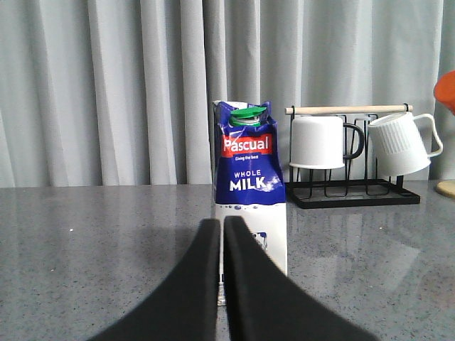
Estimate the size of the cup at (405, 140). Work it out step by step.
Actual size ~ 10.8 cm
Edge pixels: (398, 113), (413, 171)
Apparent size = sqrt((413 - 398)**2 + (171 - 113)**2) = 60 px
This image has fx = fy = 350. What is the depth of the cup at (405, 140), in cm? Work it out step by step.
Distance from the camera = focal length * actual size / apparent size = 350 * 10.8 / 60 = 63.0 cm
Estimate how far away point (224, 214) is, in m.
0.32
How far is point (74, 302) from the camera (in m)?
0.35
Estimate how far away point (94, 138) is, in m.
0.79
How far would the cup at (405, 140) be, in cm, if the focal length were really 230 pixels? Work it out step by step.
Distance from the camera = focal length * actual size / apparent size = 230 * 10.8 / 60 = 41.4 cm
